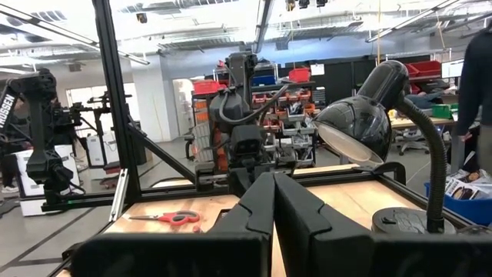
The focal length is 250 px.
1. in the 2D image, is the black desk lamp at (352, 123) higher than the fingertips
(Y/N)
Y
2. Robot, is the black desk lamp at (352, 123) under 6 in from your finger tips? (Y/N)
N
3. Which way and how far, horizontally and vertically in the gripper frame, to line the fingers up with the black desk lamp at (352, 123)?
5.8 in right, 2.1 in down
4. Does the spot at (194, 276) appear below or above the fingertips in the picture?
below
